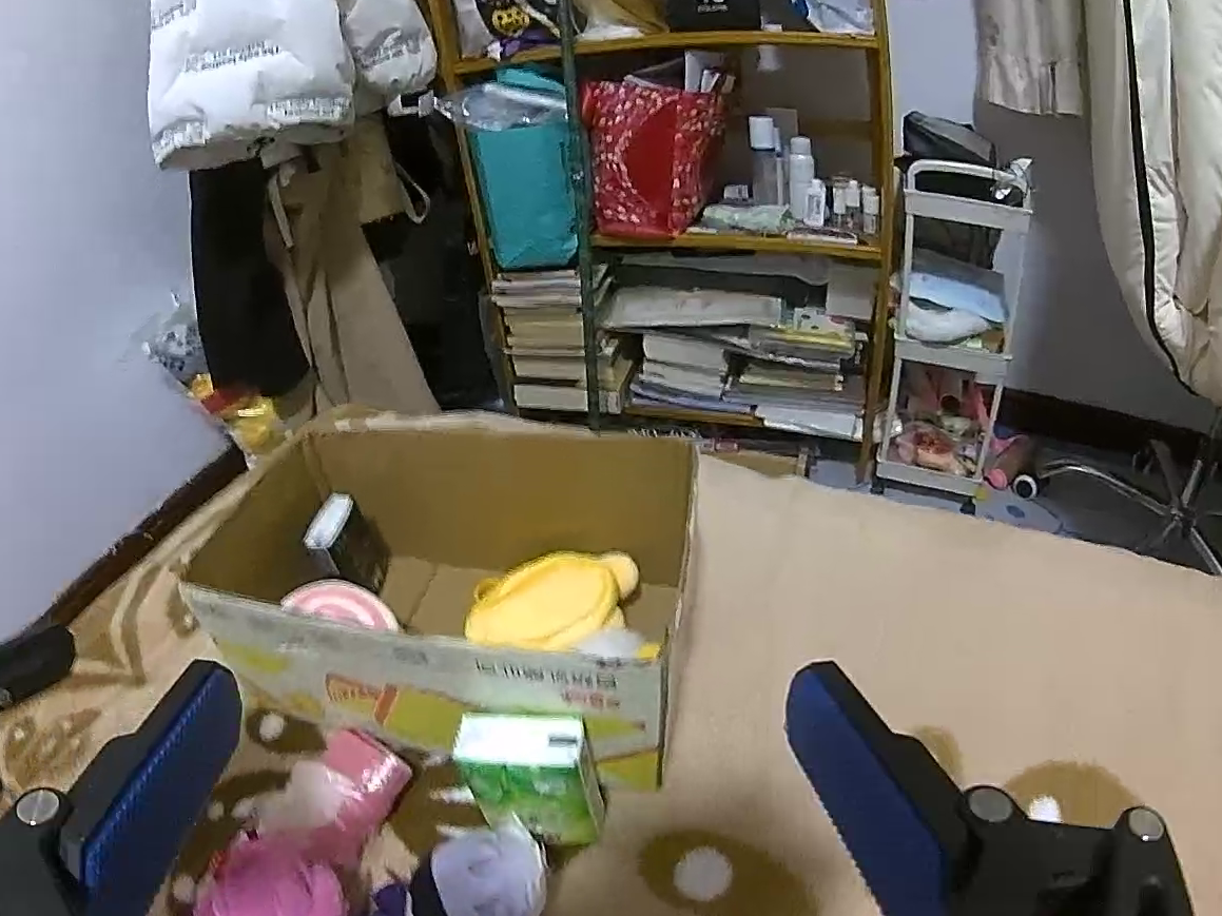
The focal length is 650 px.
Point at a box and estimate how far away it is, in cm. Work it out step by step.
Position in the image: (472, 495)
Edges: (411, 749), (459, 416)
Size in pixels = √((459 − 411)² + (749 − 416)²) = 336 px
True size ≈ 18.7 cm
Depth = focal length × true size ÷ size in pixels = 650 × 18.7 ÷ 336 = 36.2 cm
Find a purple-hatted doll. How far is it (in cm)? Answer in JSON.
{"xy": [472, 904], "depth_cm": 21.5}
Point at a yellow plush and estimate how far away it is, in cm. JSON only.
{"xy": [555, 600], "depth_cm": 33.9}
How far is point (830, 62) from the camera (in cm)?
87.4
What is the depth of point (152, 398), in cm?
119.4
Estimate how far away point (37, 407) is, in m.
0.98
